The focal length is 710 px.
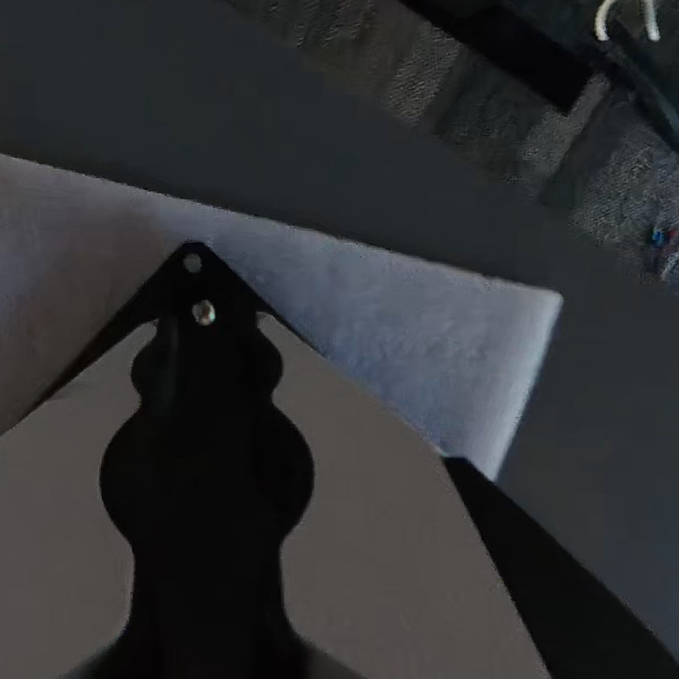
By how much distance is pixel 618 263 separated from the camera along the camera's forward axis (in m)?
0.196

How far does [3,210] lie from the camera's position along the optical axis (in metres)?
0.156

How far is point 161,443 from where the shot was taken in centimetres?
16.8

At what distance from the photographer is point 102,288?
165 millimetres

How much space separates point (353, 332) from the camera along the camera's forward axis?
18.1 centimetres

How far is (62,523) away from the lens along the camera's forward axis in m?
0.080

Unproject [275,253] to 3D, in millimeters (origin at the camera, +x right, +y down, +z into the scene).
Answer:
(-17, -20, 173)

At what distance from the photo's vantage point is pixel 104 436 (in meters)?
0.095

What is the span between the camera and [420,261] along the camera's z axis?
0.182 m

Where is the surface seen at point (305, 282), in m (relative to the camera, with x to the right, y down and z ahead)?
(-0.010, -0.013, 0.176)

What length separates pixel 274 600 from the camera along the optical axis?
75 mm
